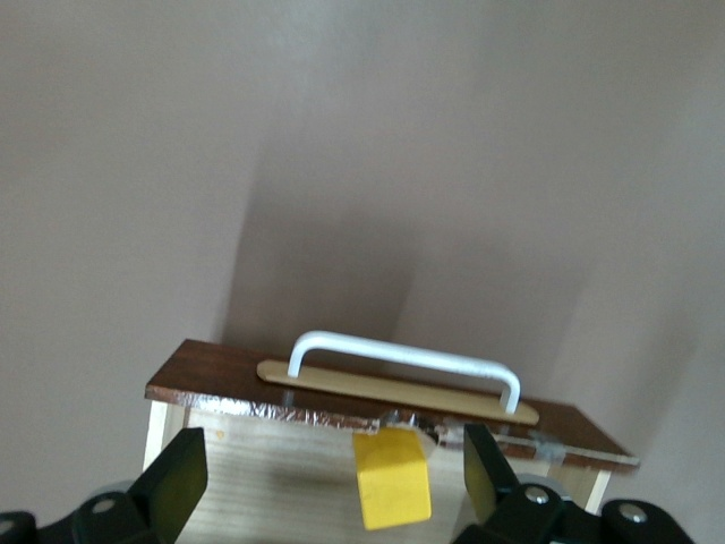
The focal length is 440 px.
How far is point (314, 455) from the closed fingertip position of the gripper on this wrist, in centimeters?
20.1

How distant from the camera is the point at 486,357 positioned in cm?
47.4

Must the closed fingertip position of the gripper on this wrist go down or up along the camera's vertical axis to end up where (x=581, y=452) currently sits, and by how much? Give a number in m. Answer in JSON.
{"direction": "down", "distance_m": 0.059}

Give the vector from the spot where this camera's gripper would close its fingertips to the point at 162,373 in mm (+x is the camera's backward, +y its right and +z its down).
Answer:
(-103, -113, 1)

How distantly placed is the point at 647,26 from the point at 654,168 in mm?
129

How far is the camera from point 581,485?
12.92 inches

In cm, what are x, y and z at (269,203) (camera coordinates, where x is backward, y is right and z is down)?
(-40.8, -9.0, -6.5)

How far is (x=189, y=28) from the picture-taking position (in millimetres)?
363

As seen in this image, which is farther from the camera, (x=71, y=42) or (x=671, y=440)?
(x=671, y=440)

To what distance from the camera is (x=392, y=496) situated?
30.1 cm

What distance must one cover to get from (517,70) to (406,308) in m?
0.246

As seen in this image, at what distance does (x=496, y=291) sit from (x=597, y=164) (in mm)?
157

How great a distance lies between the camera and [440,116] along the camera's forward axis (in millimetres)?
400

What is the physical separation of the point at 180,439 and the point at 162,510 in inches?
0.93

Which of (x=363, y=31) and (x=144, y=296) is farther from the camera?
(x=144, y=296)

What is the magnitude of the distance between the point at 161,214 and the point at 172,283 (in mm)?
67

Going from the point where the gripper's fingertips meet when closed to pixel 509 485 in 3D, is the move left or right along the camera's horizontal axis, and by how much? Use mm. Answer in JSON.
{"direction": "right", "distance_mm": 48}

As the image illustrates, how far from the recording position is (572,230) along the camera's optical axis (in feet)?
1.452

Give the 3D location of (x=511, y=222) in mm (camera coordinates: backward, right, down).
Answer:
(-435, 145, -51)

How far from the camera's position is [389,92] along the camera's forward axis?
39.1 cm

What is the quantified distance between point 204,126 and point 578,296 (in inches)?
16.01

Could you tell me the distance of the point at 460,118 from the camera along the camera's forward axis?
0.402 m

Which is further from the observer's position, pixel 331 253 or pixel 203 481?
pixel 331 253

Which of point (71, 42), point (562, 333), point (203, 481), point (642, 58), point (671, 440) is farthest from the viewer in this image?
point (671, 440)

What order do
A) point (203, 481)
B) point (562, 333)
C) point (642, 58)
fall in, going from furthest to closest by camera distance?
1. point (562, 333)
2. point (642, 58)
3. point (203, 481)

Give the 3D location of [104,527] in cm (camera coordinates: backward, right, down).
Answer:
(-9.6, -5.7, 5.6)

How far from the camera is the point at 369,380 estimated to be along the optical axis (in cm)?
31.6
